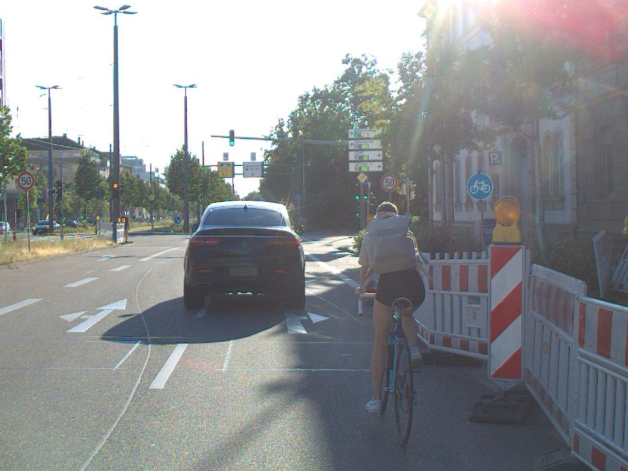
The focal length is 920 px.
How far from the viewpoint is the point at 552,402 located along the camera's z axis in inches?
274

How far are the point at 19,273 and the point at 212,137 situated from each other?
86.3ft

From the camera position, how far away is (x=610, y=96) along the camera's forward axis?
24.8 m

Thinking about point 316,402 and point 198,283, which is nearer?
point 316,402

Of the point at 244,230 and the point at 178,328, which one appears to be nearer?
the point at 178,328

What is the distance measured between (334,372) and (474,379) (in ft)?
4.46

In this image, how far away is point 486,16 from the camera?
746 inches

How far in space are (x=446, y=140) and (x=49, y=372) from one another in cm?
2199

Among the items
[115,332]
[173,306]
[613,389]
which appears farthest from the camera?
[173,306]

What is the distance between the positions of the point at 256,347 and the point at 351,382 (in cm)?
250

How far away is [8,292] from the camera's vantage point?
18.2m

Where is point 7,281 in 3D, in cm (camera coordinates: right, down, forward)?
(-700, 100, 2088)

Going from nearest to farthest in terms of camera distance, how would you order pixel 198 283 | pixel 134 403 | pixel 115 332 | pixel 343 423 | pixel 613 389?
pixel 613 389
pixel 343 423
pixel 134 403
pixel 115 332
pixel 198 283

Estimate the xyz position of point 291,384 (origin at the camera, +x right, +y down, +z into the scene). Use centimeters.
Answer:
(-21, 130, 851)

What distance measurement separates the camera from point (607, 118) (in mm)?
25465

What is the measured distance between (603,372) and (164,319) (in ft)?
30.2

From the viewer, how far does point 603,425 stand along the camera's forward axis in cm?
537

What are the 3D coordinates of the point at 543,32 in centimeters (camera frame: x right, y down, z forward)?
(455, -383, 1836)

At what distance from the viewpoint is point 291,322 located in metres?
13.4

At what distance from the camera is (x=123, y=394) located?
25.9 ft

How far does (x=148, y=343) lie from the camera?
1106 centimetres

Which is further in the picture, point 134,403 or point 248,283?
point 248,283

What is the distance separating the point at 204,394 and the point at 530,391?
8.92ft
